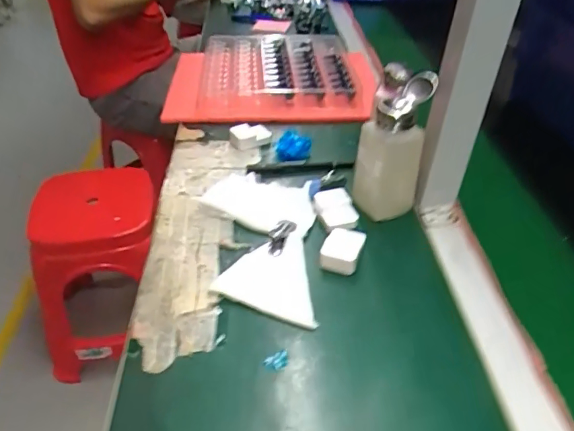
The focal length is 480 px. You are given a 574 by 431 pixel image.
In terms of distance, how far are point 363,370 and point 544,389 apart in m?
0.14

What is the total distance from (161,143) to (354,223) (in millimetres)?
864

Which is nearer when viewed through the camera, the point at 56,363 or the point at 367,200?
the point at 367,200

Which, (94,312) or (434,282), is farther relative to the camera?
(94,312)

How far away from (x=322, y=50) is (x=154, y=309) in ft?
1.84

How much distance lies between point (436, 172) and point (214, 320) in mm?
277

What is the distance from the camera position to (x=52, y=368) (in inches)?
45.44

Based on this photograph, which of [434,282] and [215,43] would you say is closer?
[434,282]

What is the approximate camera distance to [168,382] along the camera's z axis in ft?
1.25

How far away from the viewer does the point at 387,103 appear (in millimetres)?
478

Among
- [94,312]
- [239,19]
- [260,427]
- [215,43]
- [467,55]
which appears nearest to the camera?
[260,427]

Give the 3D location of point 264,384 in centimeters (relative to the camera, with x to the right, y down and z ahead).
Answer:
(-1.8, 13.4, 37.9)

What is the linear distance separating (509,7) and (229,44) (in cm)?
54.4

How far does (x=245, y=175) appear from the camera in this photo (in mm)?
582

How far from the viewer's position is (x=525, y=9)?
642 mm

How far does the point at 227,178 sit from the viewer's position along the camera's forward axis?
1.909 feet

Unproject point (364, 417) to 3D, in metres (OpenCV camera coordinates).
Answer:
(0.058, 0.152, 0.359)

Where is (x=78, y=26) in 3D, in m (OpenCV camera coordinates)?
(-0.479, -0.433, 1.093)

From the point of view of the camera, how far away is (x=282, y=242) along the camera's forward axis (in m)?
0.49

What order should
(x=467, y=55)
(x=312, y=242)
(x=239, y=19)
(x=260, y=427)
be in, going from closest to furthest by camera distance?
(x=260, y=427)
(x=467, y=55)
(x=312, y=242)
(x=239, y=19)

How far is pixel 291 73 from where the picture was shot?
2.595 ft

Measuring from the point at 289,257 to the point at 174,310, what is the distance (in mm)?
128

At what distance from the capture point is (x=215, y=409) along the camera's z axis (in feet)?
1.19
